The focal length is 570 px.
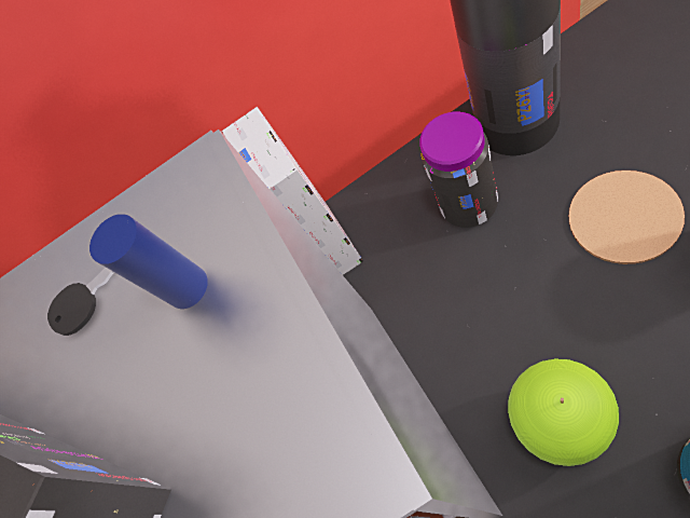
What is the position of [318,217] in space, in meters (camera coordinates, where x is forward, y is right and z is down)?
(0.516, -0.024, -0.038)

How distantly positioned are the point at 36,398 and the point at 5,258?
21.20 inches

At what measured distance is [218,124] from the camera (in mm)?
748

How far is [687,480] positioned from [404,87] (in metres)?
0.644

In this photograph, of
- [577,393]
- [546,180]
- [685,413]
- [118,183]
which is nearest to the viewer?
[577,393]

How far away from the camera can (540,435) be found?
425 millimetres

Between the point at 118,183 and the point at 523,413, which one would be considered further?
the point at 118,183

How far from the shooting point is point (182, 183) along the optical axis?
314mm

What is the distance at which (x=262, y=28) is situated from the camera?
678 millimetres

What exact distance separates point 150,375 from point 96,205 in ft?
1.794

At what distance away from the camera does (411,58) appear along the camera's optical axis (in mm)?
834

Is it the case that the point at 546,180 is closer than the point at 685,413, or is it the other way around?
the point at 685,413

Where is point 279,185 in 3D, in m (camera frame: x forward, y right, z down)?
(0.460, -0.053, -0.060)

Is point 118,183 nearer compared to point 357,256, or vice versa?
point 357,256

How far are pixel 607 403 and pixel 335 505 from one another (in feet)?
0.940

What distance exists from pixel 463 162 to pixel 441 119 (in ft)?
0.161

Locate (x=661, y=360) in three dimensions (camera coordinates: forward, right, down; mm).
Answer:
(479, 268, 86)

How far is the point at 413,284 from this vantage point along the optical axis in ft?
1.909

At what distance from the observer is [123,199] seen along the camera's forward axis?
32.4cm

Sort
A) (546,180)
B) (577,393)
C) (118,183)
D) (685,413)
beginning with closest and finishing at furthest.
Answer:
(577,393) → (685,413) → (546,180) → (118,183)

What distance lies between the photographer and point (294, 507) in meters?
0.221

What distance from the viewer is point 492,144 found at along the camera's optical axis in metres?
0.603

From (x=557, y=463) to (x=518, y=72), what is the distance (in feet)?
1.065
